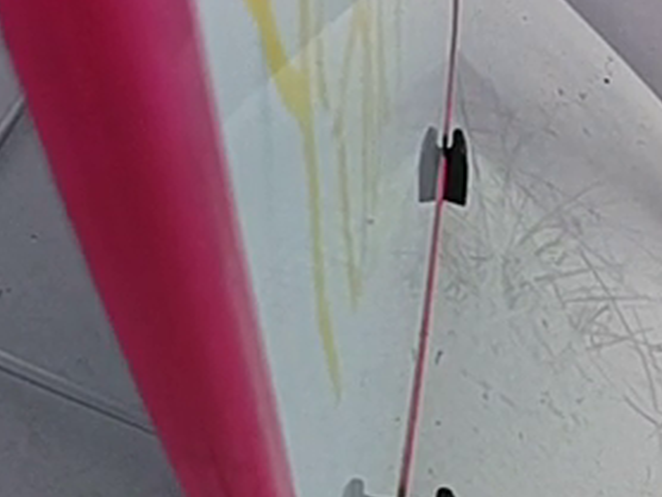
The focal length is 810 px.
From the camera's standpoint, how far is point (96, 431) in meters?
0.202

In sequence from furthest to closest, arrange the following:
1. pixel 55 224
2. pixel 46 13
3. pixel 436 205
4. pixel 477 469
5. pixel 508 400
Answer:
1. pixel 436 205
2. pixel 508 400
3. pixel 477 469
4. pixel 55 224
5. pixel 46 13

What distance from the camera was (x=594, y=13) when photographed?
654mm

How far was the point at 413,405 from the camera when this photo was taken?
0.278m

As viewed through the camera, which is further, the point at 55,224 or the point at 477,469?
the point at 477,469

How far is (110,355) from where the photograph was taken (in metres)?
0.218

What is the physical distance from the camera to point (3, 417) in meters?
0.190

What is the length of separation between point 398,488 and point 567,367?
117 mm

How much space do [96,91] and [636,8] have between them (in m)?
0.682

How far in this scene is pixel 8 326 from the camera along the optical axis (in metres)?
0.205

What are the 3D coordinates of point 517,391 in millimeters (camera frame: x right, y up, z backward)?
(73, -55, -308)

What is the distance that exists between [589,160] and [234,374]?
0.454 meters

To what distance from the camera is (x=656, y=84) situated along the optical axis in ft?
2.146

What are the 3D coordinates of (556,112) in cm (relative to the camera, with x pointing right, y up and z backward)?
(13.8, 8.4, -48.1)

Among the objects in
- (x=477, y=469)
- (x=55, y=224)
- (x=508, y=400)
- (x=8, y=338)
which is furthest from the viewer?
(x=508, y=400)

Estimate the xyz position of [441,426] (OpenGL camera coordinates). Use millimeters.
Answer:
(38, -61, -273)

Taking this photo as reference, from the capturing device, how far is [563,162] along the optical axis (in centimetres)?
44.7

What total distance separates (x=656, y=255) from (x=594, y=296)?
0.305ft

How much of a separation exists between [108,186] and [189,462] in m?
0.021

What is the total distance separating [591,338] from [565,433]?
6.6cm

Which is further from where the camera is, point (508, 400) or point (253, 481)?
point (508, 400)

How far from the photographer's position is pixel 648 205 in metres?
0.486

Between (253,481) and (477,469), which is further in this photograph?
(477,469)
